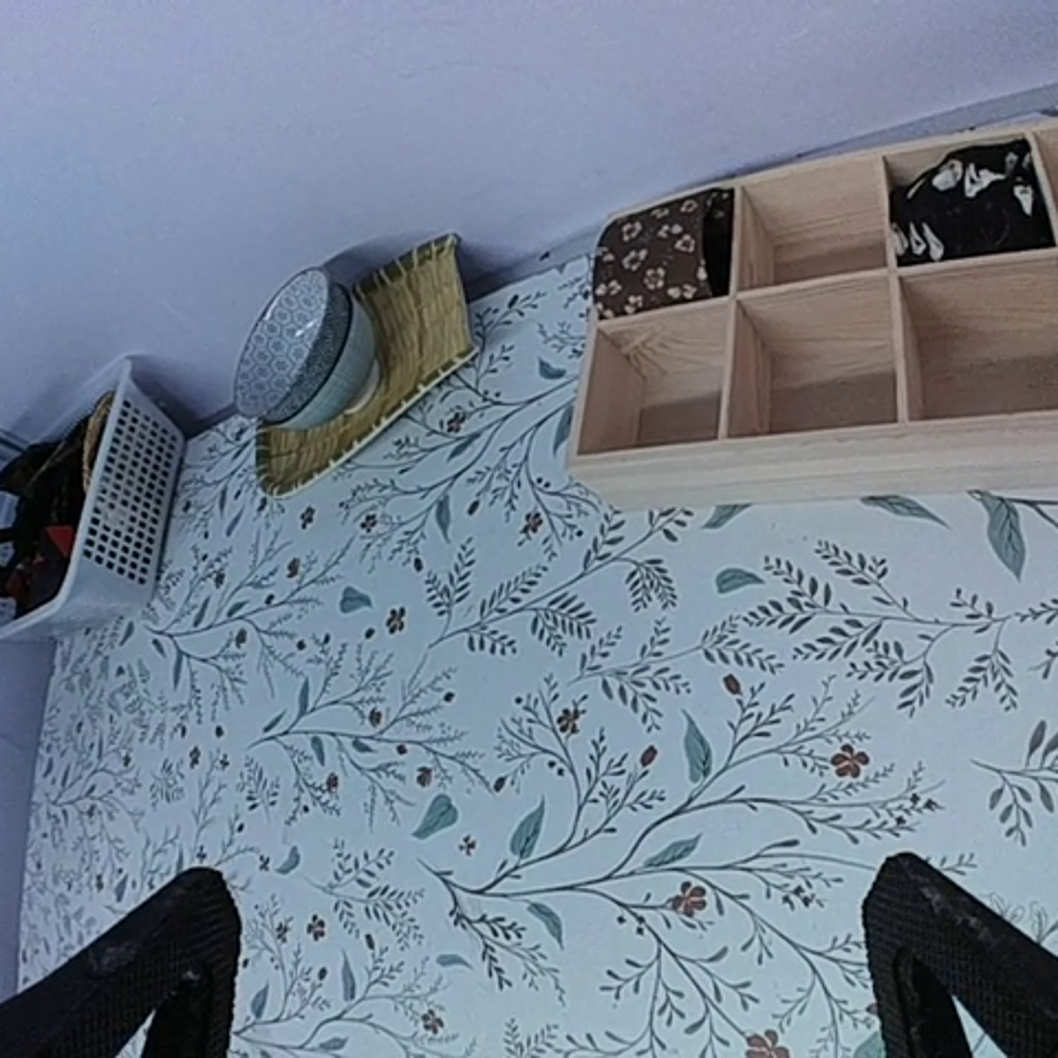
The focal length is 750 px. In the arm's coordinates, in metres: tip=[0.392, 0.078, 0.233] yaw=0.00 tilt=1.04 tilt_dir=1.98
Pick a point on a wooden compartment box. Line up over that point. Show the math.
Wooden compartment box: pixel (849, 373)
Going straight down, the gripper lands at: (866, 865)
Offset right in the image ≈ 0.033 m, ignoring height (the point only appears left of the landing spot because of the viewpoint)
Offset up in the image ≈ 0.214 m
Image right, in the arm's axes = (cos(yaw), sin(yaw)) = (cos(0.00), sin(0.00)) = (1.000, 0.000)
Image up, in the arm's axes = (-sin(yaw), cos(yaw)) = (0.000, 1.000)
Move = offset right × image right + offset up × image up = 0.033 × (1.000, 0.000) + 0.214 × (0.000, 1.000) = (0.033, 0.214) m
New position = tip + move = (0.392, 0.078) + (0.033, 0.214) = (0.425, 0.292) m
Distance to move = √(0.033² + 0.214²) = 0.217 m
Lined up to begin with (within 0.02 m)? 0.217 ≥ 0.02, so no
